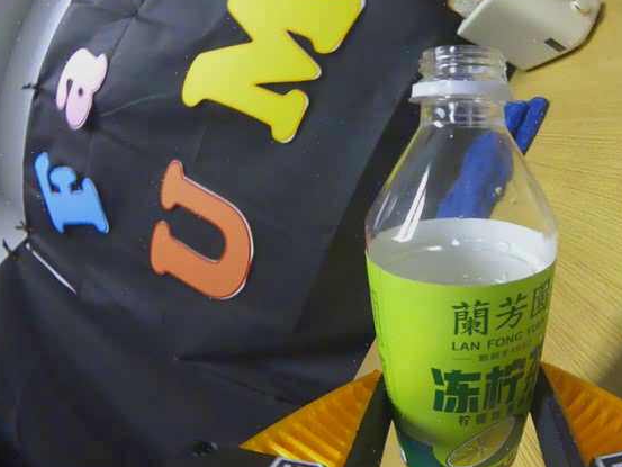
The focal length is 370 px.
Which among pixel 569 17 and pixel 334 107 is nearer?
pixel 569 17

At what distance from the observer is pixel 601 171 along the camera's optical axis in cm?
21.6

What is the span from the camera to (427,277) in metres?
0.087

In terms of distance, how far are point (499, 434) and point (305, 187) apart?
0.609 meters

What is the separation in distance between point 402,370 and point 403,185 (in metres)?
0.066

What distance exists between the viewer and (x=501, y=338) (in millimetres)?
84

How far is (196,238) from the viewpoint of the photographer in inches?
30.33

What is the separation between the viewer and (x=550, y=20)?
0.958ft

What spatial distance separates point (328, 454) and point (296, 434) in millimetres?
15

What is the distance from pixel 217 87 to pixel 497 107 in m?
0.680

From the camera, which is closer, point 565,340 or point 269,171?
point 565,340

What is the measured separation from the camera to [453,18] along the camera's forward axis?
0.509m

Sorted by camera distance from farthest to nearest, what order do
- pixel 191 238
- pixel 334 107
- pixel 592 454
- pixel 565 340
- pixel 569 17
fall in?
pixel 191 238, pixel 334 107, pixel 569 17, pixel 565 340, pixel 592 454

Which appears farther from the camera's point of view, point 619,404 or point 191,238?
point 191,238

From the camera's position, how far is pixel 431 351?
3.62 inches

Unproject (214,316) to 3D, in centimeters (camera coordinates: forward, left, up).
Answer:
(81.8, 24.3, -21.4)

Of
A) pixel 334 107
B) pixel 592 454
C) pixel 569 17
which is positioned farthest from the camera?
pixel 334 107

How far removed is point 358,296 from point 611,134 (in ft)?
1.946

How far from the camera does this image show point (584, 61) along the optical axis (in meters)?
0.292

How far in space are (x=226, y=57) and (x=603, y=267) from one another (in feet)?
2.365

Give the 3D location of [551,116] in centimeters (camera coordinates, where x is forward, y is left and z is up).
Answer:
(33.5, -27.5, 16.5)

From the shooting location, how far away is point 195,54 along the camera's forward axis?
2.120ft

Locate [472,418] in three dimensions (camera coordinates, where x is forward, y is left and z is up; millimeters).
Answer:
(94, -46, -69)
